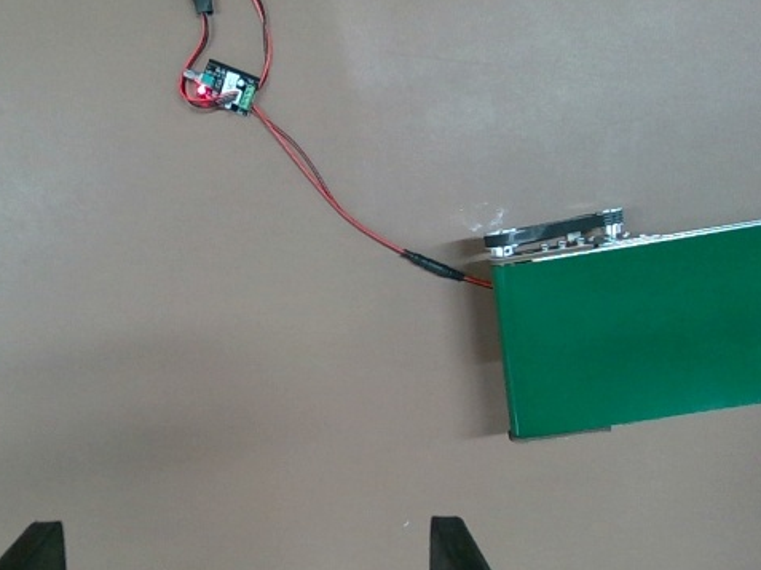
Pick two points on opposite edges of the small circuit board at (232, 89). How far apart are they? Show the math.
Actual size ≈ 5.1 cm
Opposite edges: (201, 76), (254, 98)
Size in the image = √((254 − 201)² + (98 − 76)²) = 57 px
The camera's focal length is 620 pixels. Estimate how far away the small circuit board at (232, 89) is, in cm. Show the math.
Depth = focal length × actual size ÷ size in the image = 620 × 5.1 ÷ 57 = 55.5 cm
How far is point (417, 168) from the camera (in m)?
0.56
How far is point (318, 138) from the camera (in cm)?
55.8
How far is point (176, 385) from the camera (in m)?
0.60
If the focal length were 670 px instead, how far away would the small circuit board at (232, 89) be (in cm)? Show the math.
Depth = focal length × actual size ÷ size in the image = 670 × 5.1 ÷ 57 = 59.9 cm
